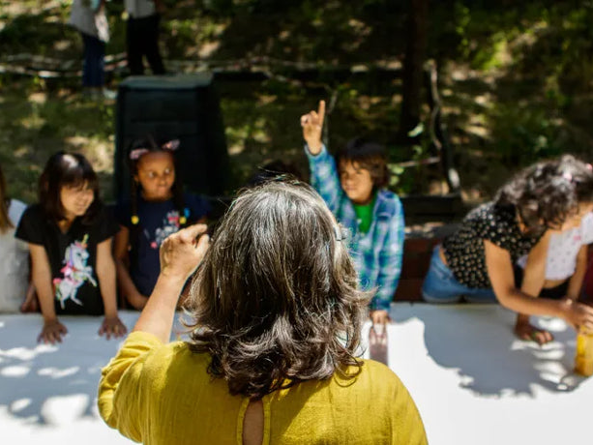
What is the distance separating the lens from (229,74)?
734cm

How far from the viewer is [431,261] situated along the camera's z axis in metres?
3.21

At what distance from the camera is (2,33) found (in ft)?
29.0

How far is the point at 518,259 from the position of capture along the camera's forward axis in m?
2.94

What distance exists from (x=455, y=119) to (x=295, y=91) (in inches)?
66.6

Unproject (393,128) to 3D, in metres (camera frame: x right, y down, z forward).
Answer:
(0.93, -0.91, 6.65)

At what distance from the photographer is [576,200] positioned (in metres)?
2.53

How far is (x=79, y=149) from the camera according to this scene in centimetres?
654

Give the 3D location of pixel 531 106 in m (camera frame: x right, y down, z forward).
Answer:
(2.36, -1.16, 6.92)

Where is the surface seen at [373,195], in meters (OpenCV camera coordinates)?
(0.33, -0.11, 2.93)

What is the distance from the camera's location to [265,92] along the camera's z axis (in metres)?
7.42

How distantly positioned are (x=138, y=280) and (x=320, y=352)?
77.3 inches

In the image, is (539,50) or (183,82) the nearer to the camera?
(183,82)

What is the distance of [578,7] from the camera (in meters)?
8.02

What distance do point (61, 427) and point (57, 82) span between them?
20.9 ft

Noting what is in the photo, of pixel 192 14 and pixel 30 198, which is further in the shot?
pixel 192 14

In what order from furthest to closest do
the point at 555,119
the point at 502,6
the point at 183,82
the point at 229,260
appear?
the point at 502,6 > the point at 555,119 > the point at 183,82 > the point at 229,260

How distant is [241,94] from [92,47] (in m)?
1.56

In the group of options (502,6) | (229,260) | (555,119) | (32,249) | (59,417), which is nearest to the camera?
(229,260)

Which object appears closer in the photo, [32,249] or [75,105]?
[32,249]

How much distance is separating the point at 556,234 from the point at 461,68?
16.7ft

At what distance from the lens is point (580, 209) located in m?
2.60

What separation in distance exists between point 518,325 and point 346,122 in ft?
13.8
